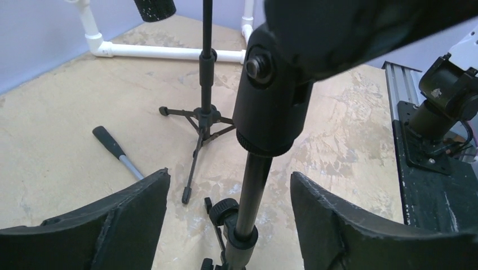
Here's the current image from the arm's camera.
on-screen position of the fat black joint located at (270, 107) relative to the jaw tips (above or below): above
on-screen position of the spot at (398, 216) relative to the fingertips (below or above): below
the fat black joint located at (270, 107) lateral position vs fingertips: right: 1.6 cm
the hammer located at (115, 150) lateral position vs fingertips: left: 18.2 cm
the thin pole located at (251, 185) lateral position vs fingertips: right: 1.2 cm
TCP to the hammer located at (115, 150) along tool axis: 14.5 cm
